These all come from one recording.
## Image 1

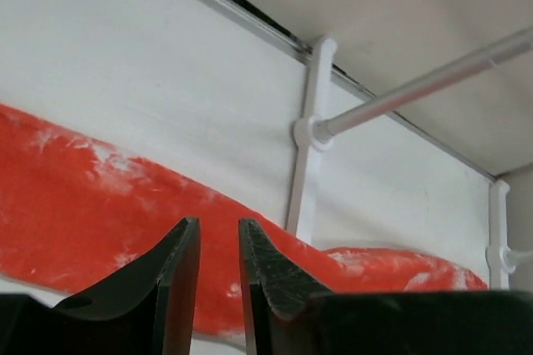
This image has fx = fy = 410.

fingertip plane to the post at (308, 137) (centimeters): 32
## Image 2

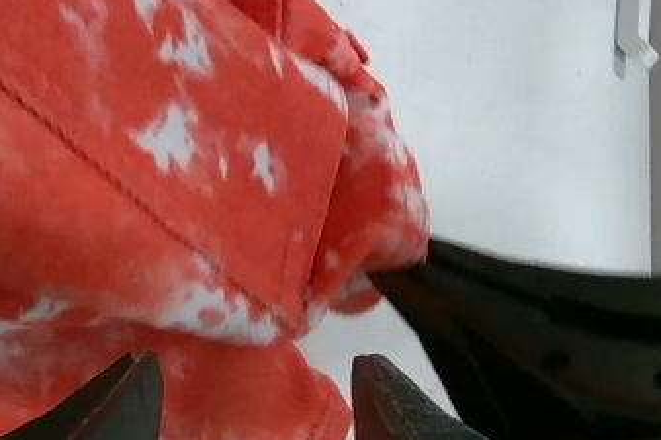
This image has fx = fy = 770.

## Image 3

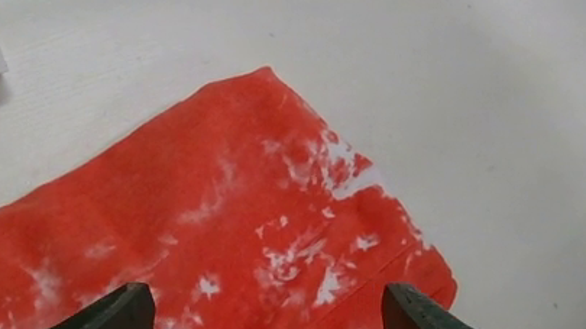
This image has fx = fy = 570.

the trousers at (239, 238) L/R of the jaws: left
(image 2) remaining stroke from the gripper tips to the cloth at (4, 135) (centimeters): 4
